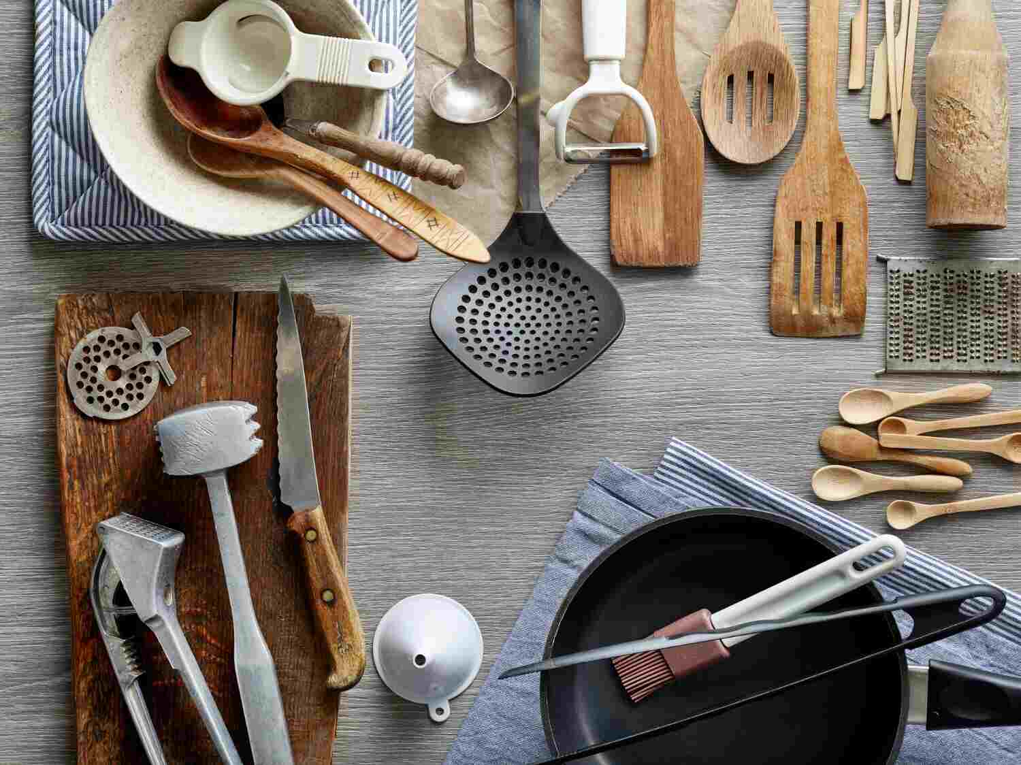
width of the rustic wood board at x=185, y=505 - 171 mm
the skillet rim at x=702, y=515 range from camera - 833 mm
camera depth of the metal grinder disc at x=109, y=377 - 878 mm
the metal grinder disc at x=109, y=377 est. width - 56 mm
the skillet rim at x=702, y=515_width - 187 mm
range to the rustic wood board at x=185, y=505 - 873 mm
